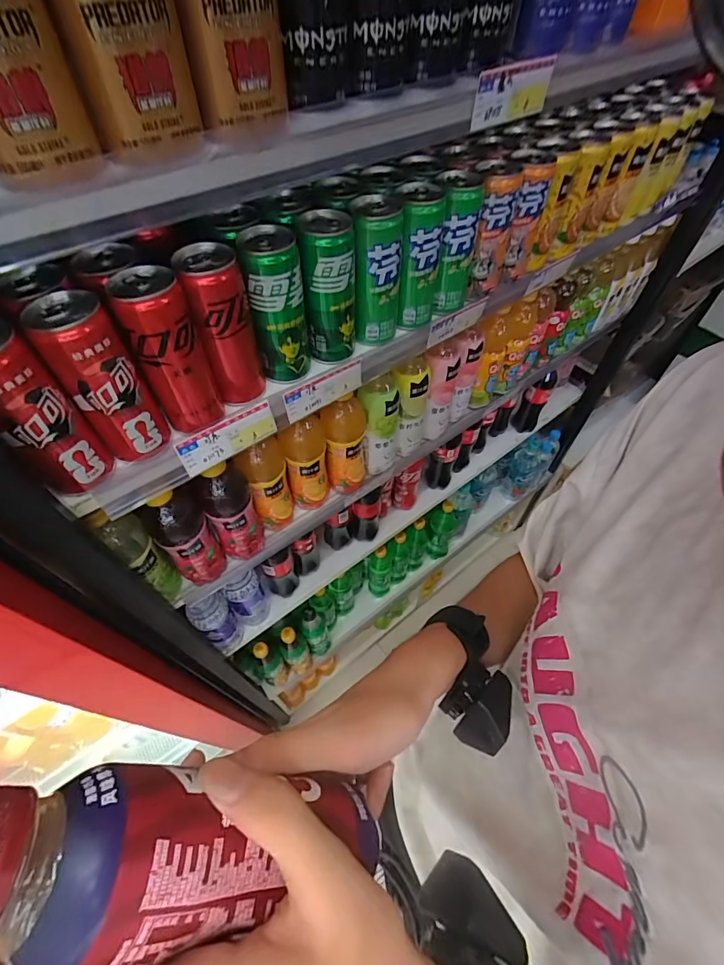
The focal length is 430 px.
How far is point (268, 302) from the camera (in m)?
0.410
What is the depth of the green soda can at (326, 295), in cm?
45.5
